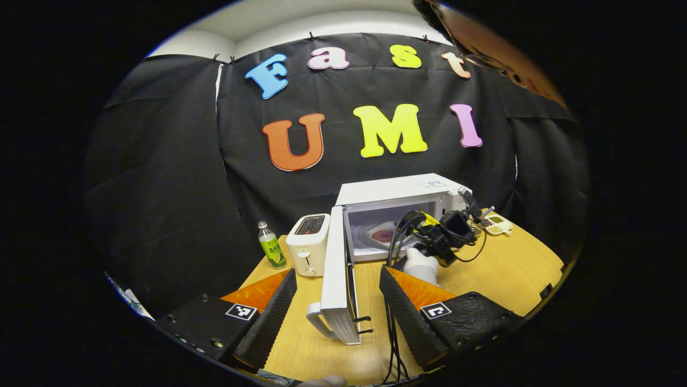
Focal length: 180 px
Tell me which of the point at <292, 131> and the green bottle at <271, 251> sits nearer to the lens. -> The green bottle at <271, 251> is nearer.
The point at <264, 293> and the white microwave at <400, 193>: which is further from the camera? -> Looks like the white microwave at <400, 193>.
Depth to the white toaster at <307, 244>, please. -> I'd say 42.7 cm.
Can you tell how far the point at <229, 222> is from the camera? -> It's 70.9 cm away.
